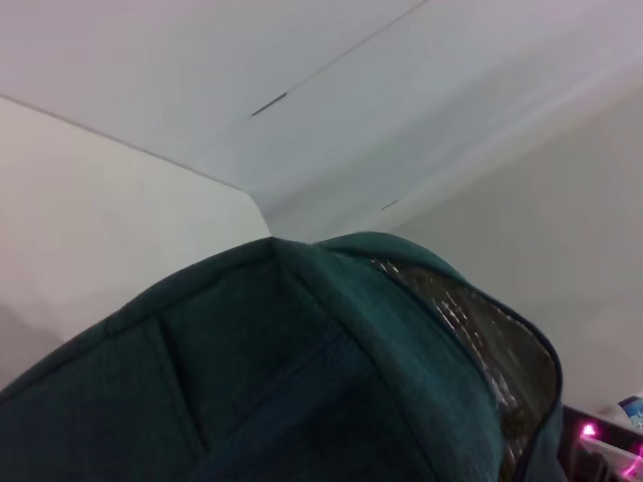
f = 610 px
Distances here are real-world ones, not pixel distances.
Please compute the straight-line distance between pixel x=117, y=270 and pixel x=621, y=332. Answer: 1.275 m.
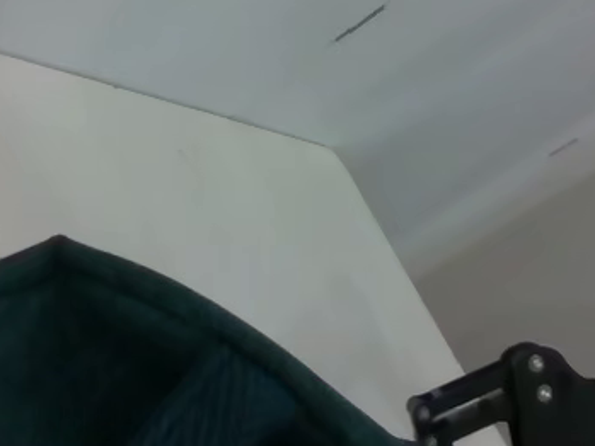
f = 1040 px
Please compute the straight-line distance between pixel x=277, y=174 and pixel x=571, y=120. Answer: 0.546 m.
